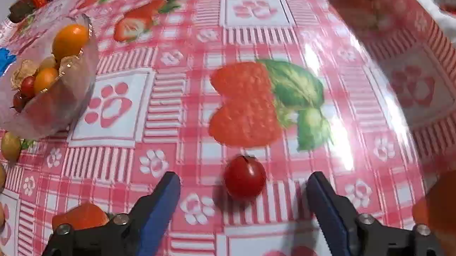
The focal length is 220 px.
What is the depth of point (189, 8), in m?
0.225
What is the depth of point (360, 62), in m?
0.177
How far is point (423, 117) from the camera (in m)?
0.132
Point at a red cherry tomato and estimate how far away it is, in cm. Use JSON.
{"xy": [243, 175], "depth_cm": 10.8}
